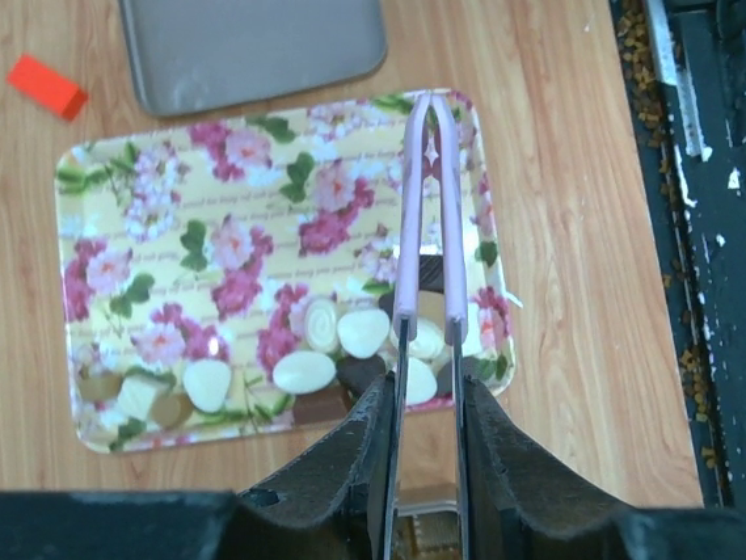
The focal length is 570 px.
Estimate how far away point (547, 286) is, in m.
0.391
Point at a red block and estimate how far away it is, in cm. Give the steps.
Location: (55, 92)
Edge pixels: (14, 67), (80, 108)
Apparent size = sqrt((80 - 14)^2 + (108 - 67)^2) = 78 px
Actual size: about 5.5 cm
Distance from the camera = focal length * actual size / apparent size = 570 * 5.5 / 78 = 40.2 cm
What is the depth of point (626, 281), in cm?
39.0
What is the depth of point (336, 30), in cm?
40.9
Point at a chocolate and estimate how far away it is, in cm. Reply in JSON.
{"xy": [321, 407], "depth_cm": 36.3}
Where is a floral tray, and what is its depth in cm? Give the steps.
Location: (230, 217)
Edge pixels: (224, 121), (267, 432)
Apparent size = sqrt((267 - 224)^2 + (432 - 121)^2) = 314 px
Actual size: about 21.6 cm
Distance from the camera = focal length * actual size / apparent size = 570 * 21.6 / 314 = 39.2 cm
